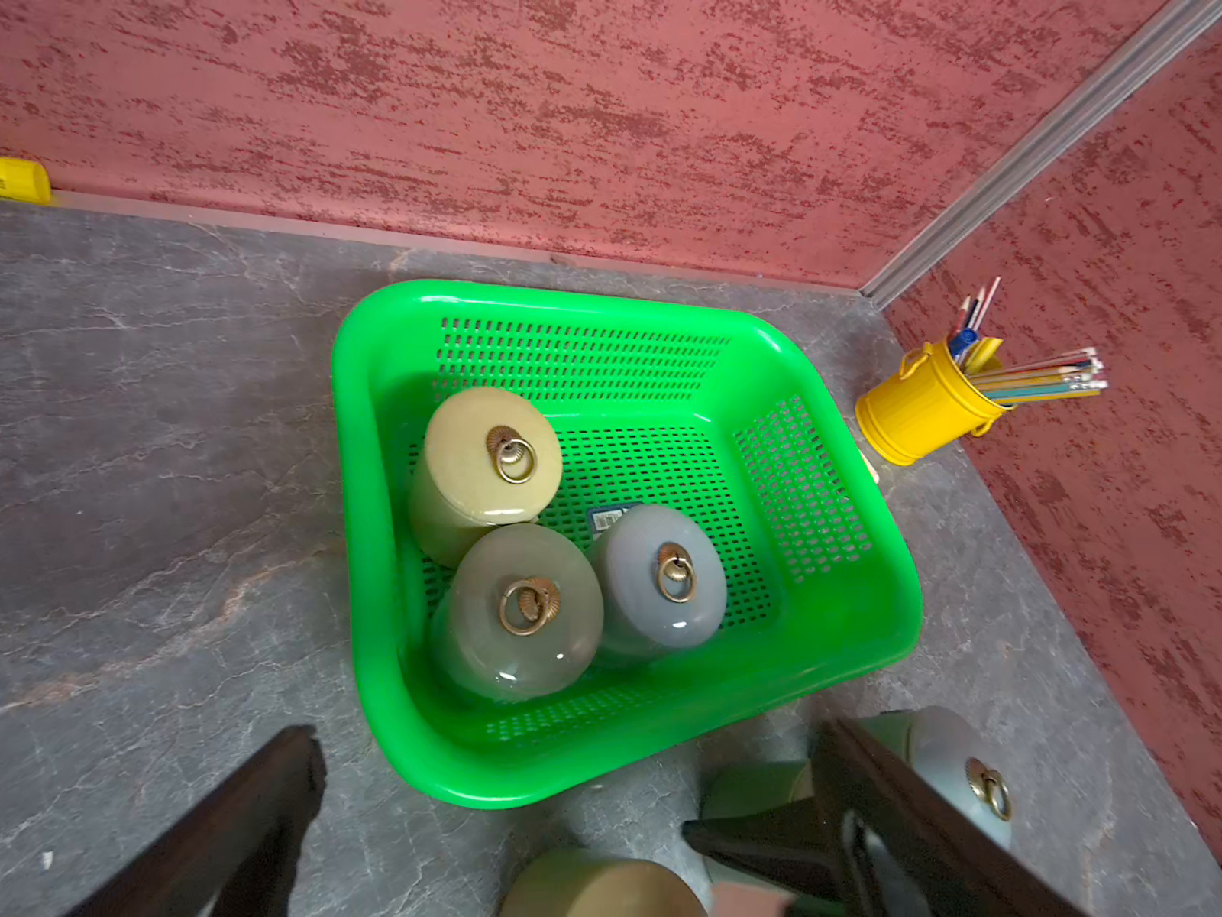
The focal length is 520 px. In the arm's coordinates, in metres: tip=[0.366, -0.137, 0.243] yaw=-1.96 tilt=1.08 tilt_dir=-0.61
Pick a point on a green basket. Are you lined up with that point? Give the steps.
Green basket: at (688, 406)
Where the gripper would land if lowered straight down: (434, 779)
Gap right in the image ≈ 0.214 m
Gap up in the image ≈ 0.291 m
Image right, in the arm's axes = (cos(yaw), sin(yaw)) = (cos(-1.96), sin(-1.96)) = (-0.379, -0.925)
Image up, in the arm's axes = (-sin(yaw), cos(yaw)) = (0.925, -0.379)
Move = gap right × image right + gap up × image up = 0.214 × (-0.379, -0.925) + 0.291 × (0.925, -0.379) = (0.188, -0.308) m
New position = tip + move = (0.366, -0.137) + (0.188, -0.308) = (0.554, -0.445) m
Distance to move = √(0.188² + (-0.308)²) = 0.361 m
Lined up (within 0.02 m)? 0.361 ≥ 0.02, so no
